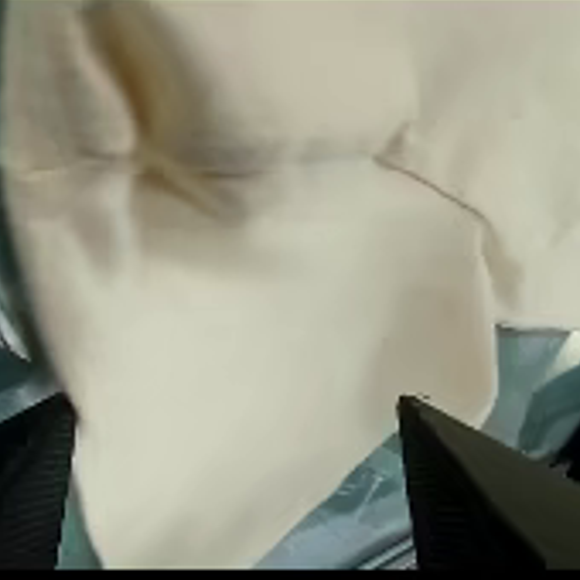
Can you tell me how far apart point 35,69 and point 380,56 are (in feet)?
0.296

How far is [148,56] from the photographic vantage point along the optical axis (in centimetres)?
14.6

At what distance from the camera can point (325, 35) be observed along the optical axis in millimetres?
177

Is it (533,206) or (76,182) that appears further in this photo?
(533,206)

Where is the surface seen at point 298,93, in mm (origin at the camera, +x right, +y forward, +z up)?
(2, 179, 43)

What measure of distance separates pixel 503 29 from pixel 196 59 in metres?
0.113

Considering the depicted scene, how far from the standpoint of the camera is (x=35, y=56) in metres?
0.132

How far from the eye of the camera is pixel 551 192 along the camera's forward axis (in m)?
0.322

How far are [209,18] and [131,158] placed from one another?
30 millimetres

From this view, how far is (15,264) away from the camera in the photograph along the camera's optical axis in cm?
15.4

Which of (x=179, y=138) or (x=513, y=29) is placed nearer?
(x=179, y=138)

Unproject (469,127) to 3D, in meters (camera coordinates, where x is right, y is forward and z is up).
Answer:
(0.053, 0.246, 0.048)

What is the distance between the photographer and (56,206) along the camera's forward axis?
0.497 ft

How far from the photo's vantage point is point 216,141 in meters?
0.170

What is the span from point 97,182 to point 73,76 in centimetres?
2.4

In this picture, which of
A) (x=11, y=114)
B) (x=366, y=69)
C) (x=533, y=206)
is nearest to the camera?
(x=11, y=114)

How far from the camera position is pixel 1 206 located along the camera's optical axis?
5.70 inches

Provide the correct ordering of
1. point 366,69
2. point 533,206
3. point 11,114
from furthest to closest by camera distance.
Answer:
point 533,206
point 366,69
point 11,114

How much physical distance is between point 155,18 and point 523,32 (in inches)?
5.36

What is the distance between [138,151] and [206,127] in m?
0.015

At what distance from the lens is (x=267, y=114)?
17.5 centimetres

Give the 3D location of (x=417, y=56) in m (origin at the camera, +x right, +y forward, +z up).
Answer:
(0.032, 0.207, 0.058)
